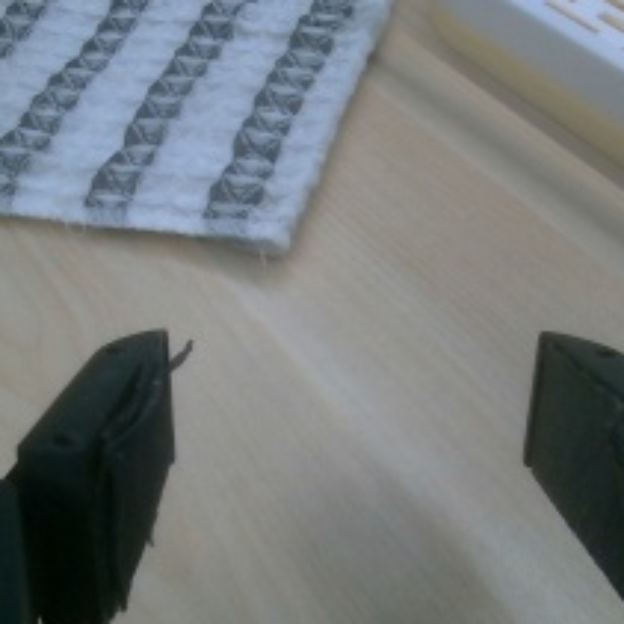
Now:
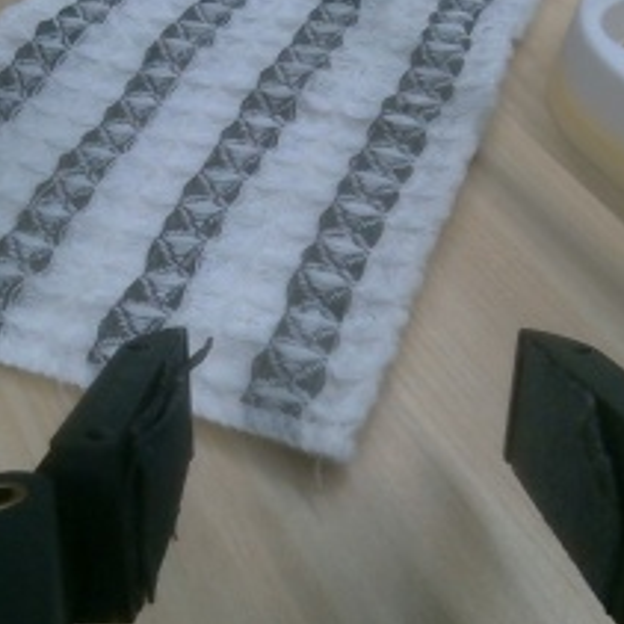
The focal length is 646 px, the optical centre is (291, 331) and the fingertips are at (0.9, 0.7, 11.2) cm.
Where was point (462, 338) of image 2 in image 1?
[368, 175]
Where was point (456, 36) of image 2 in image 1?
out of view
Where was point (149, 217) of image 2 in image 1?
[124, 111]
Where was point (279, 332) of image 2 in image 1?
[227, 171]
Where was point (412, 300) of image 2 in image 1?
[327, 146]
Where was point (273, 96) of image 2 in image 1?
[214, 23]
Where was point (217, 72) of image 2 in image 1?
[168, 11]
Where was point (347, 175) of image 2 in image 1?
[274, 71]
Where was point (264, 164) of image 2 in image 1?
[210, 69]
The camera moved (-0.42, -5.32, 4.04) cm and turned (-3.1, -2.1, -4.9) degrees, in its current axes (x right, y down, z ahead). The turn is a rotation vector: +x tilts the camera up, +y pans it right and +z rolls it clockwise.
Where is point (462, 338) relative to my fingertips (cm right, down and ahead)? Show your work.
Match in image 1: (368, 175)
Lens distortion: small
Corrected for the turn = (368, 175) rotated by (3.1, 2.1, 4.9) degrees = (408, 145)
Disparity in y = 145 - 338 = -193 px
Pixels from centre = 145 - 331 = -186 px
Depth = (focal length * move down - pixels from centre * move ahead) / disparity = (646 * (-5.32) - (-186) * 4.04) / (-193) = (-3436.72 - (-751.44)) / (-193) = -2685.28 / (-193) = 13.9 cm
Right of the camera = (x - centre x) * depth / focal length = (462 - 291) * 13.9 / 646 = 3.7 cm
Down from the camera = (y - centre y) * depth / focal length = (338 - 331) * 13.9 / 646 = 0.2 cm
From the fingertips = (right, down, depth) - fingertips = (3.7, 0.2, 13.9) - (0.9, 0.7, 11.2) = (2.8, -0.5, 2.7) cm
Between the fingers? no
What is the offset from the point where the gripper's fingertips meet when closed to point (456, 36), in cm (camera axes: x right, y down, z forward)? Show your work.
Match in image 1: out of view, so can't triangulate
Depth ~ 17.4 cm
Right of the camera = (x - centre x) * depth / focal length = (456 - 291) * 17.4 / 646 = 4.4 cm
Down from the camera = (y - centre y) * depth / focal length = (36 - 331) * 17.4 / 646 = -7.9 cm
From the fingertips = (right, down, depth) - fingertips = (4.4, -7.9, 17.4) - (0.9, 0.7, 11.2) = (3.5, -8.6, 6.2) cm
Between the fingers? no
